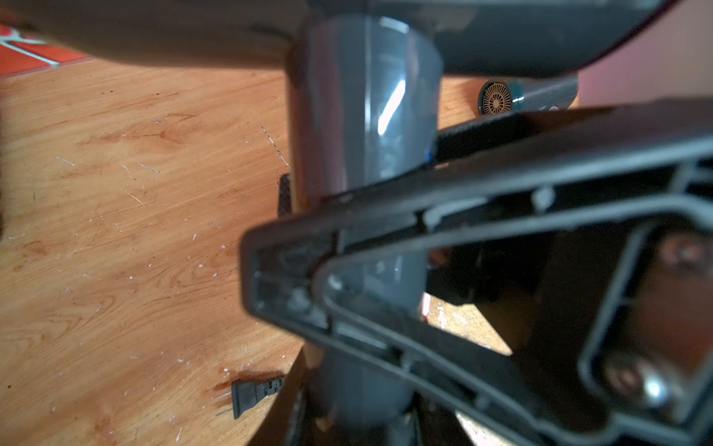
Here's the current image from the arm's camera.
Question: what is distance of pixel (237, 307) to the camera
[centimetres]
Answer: ~25.1 cm

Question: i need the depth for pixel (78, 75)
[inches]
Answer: ~13.1 in

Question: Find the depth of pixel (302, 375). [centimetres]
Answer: ~7.0 cm

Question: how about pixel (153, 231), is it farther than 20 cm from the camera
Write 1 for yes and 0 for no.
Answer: 1

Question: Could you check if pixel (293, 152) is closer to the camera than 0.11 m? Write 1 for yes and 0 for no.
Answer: 1

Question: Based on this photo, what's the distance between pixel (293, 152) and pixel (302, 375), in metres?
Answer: ~0.057 m

